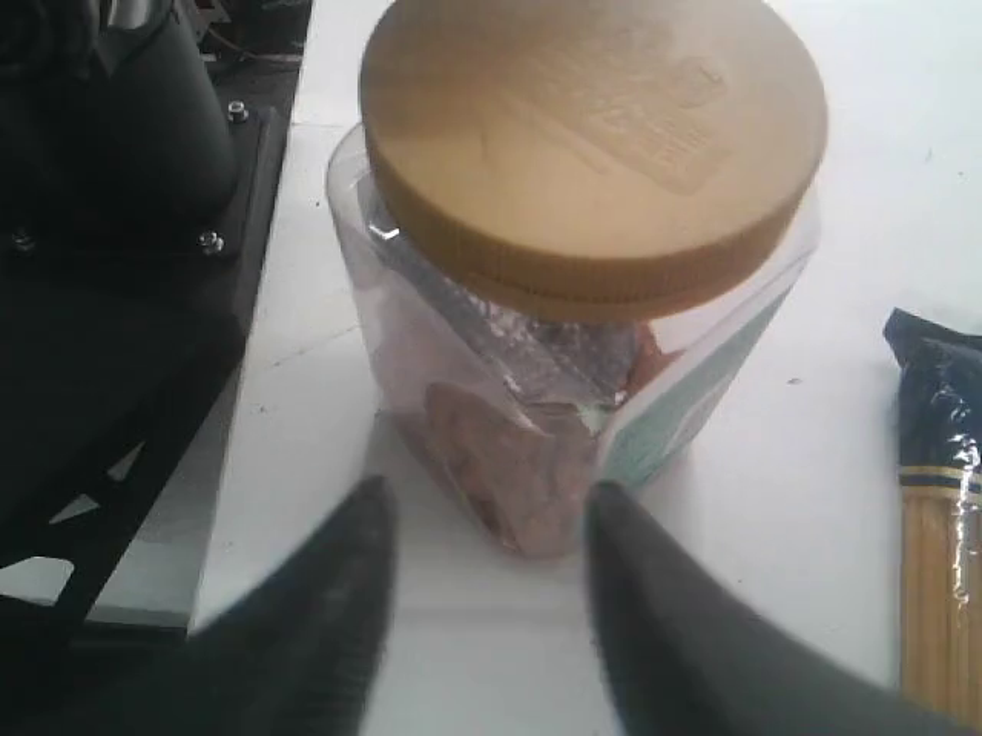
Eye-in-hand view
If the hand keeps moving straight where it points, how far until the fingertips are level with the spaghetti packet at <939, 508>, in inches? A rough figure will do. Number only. 4
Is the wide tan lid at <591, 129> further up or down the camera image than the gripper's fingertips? up
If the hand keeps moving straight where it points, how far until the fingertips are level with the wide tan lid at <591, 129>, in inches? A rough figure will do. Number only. 2
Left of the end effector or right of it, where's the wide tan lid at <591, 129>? right
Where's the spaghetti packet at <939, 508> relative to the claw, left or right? right
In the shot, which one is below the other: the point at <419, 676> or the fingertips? the point at <419, 676>
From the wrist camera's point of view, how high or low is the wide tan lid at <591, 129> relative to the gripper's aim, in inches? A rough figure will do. 2 up
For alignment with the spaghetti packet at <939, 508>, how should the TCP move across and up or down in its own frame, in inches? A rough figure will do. 6 right, 3 down
